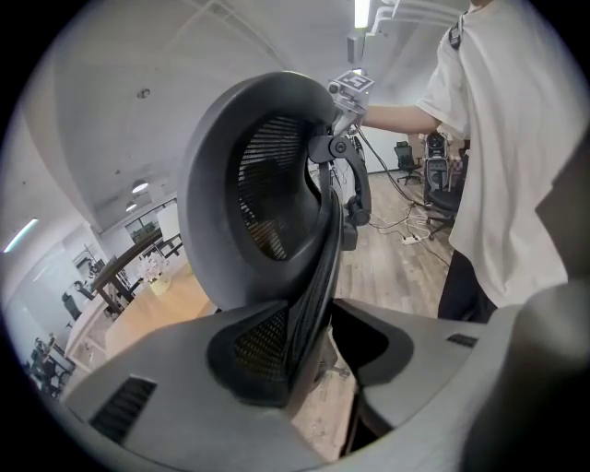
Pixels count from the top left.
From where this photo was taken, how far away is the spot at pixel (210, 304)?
0.430 meters
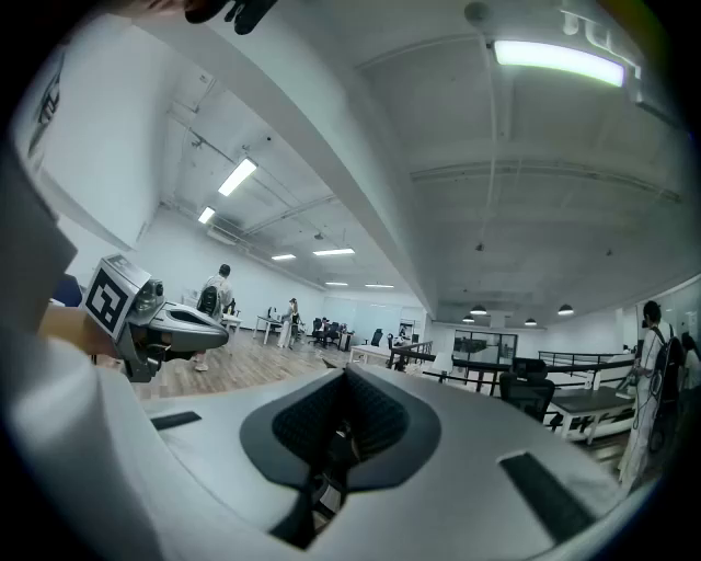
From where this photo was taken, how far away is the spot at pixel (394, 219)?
1.675 meters
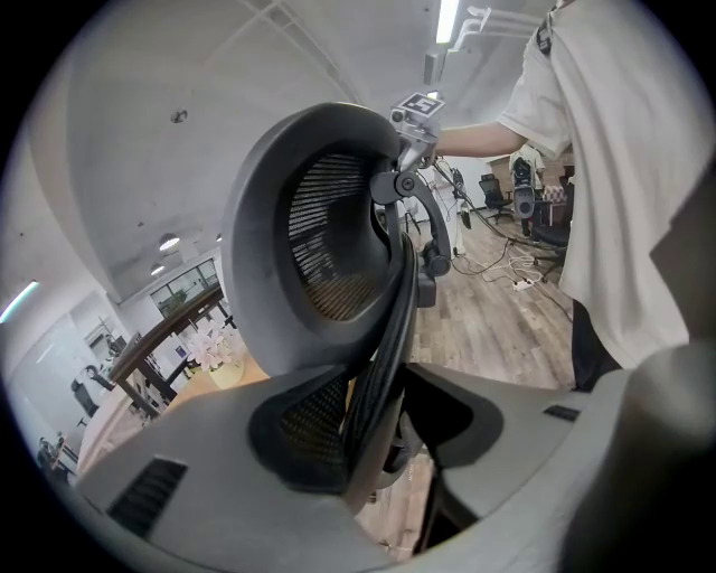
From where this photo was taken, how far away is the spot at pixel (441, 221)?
0.225 meters
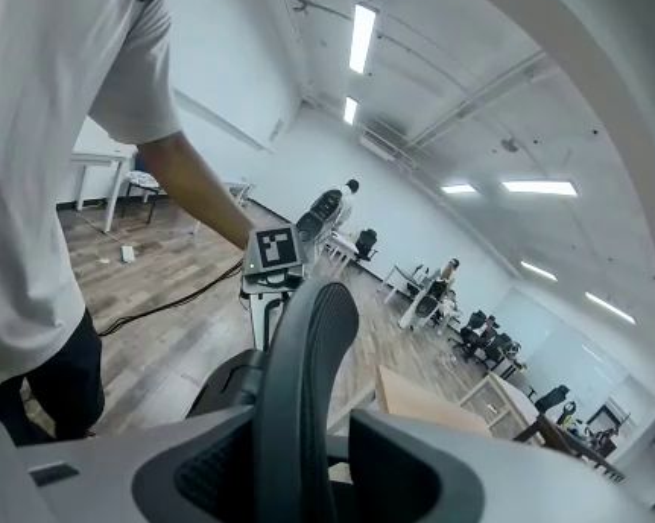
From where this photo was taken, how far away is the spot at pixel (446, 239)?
5.861 meters
